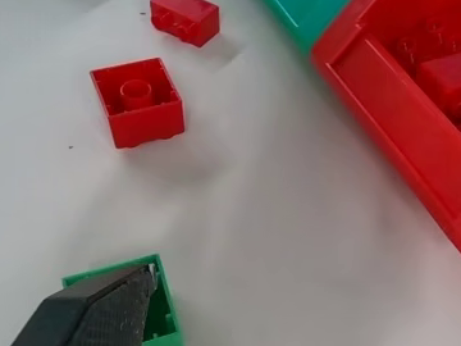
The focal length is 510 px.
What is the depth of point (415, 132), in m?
0.22
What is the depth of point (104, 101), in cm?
21.6
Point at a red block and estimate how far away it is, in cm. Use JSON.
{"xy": [141, 100], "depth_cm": 22.1}
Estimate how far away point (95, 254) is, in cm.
20.1
